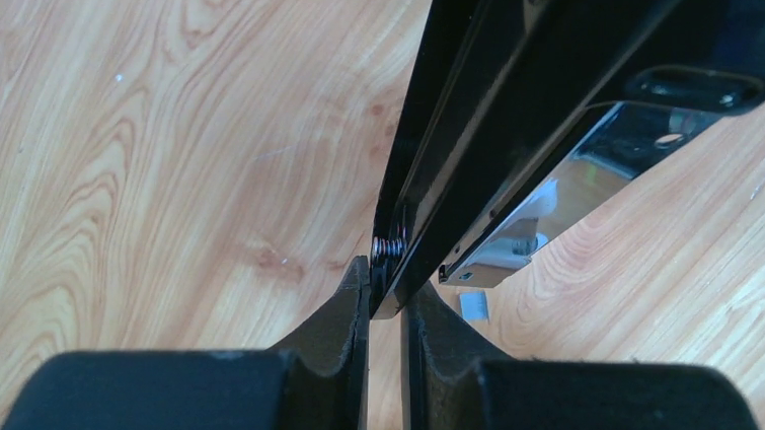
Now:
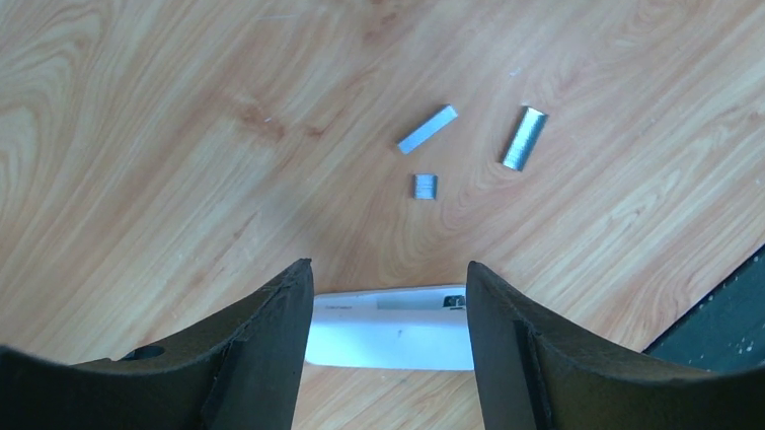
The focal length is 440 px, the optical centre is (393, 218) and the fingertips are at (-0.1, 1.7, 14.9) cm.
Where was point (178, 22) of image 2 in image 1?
[179, 179]
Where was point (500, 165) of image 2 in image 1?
[563, 267]
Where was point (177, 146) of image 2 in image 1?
[201, 302]
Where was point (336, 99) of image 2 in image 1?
[353, 227]
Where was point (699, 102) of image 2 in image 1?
out of view
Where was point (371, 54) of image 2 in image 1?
[380, 171]
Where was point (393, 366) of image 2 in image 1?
out of view
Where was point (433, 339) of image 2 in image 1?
out of view
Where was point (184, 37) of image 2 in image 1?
[187, 192]
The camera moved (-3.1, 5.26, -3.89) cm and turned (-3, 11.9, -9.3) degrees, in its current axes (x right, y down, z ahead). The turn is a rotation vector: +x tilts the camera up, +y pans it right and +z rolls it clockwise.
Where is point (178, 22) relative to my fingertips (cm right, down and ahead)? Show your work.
Match in image 1: (179, 179)
Lens distortion: small
Without the rotation = (179, 179) rotated by (3, -11.9, 9.3) degrees = (62, 101)
Disparity in x = 62 - 178 = -116 px
Pixels from centre = 62 - 393 = -331 px
Depth = (focal length · move right - pixels from centre · move ahead) / disparity = (440 · (-3.1) - (-331) · (-3.89)) / (-116) = (-1364 - 1287.59) / (-116) = -2651.59 / (-116) = 22.9 cm
Right of the camera ≈ -11.2 cm
Down from the camera ≈ -10.3 cm
Offset = (right, down, depth) - fingertips = (-11.2, -10.3, 22.9) - (-0.1, 1.7, 14.9) = (-11.1, -12.0, 8.0) cm
Between the fingers? no
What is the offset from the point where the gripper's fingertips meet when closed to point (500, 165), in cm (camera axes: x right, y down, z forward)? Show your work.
Match in image 1: (563, 267)
Lens distortion: small
Without the rotation = (563, 267) rotated by (3, -11.9, 9.3) degrees = (457, 260)
Disparity in y = 260 - 165 = 95 px
Pixels from centre = 260 - 218 = 42 px
Depth = (focal length · move down - pixels from centre · move ahead) / disparity = (440 · 5.26 - 42 · (-3.89)) / 95 = (2314.4 - (-163.38)) / 95 = 2477.78 / 95 = 26.1 cm
Right of the camera = (x - centre x) · depth / focal length = (500 - 393) · 26.1 / 440 = 6.3 cm
Down from the camera = (y - centre y) · depth / focal length = (165 - 218) · 26.1 / 440 = -3.1 cm
Offset = (right, down, depth) - fingertips = (6.3, -3.1, 26.1) - (-0.1, 1.7, 14.9) = (6.4, -4.8, 11.2) cm
Between the fingers? no
